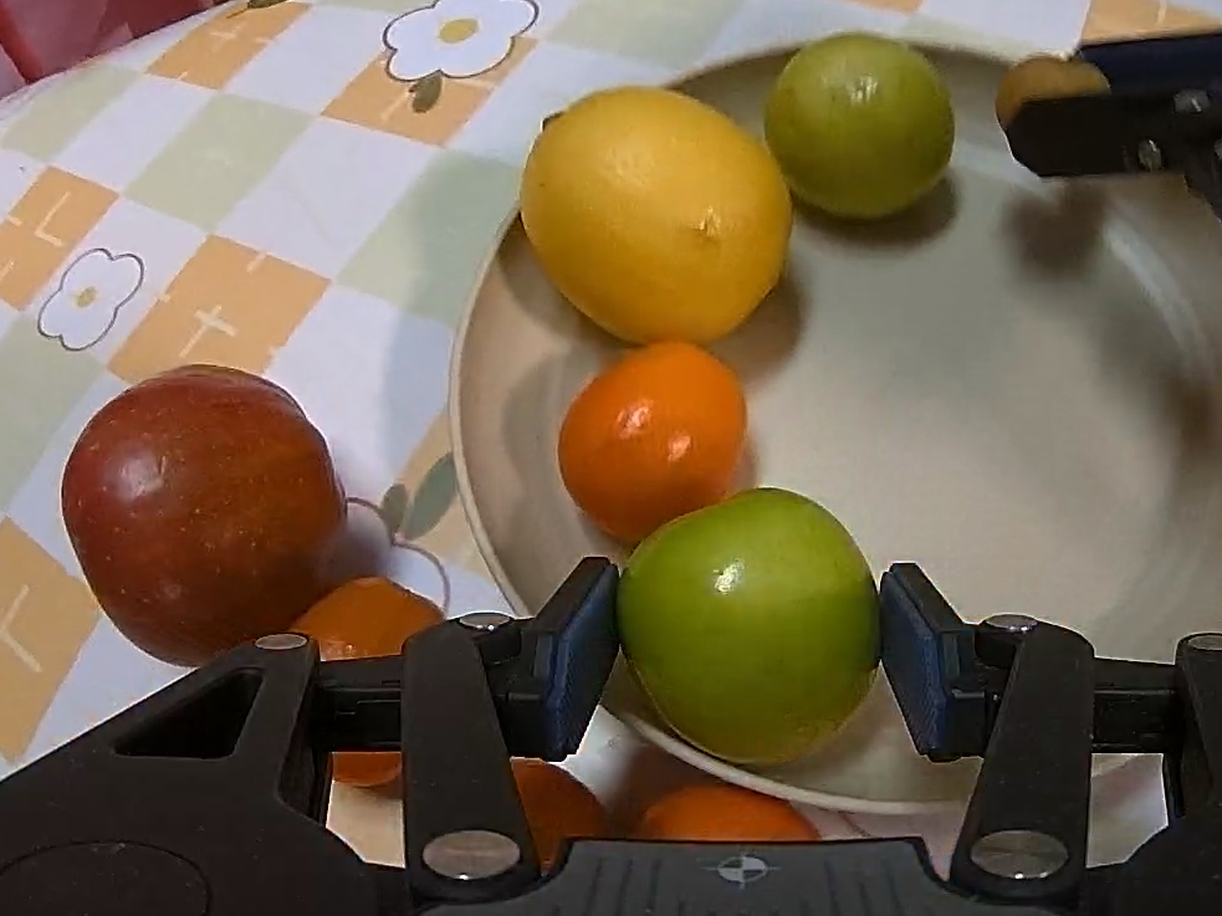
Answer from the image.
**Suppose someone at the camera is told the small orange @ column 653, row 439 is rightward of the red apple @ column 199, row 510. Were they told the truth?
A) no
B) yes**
B) yes

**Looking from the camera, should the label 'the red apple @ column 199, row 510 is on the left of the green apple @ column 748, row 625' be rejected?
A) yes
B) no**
B) no

